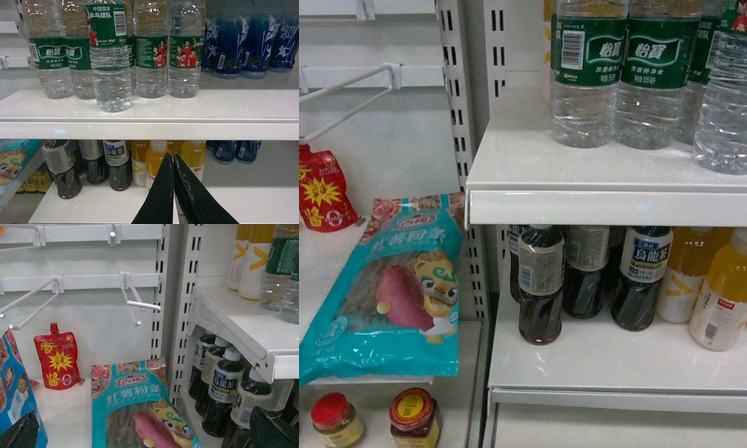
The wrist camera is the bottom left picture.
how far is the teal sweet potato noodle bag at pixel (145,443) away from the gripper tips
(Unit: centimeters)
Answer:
36.7 cm
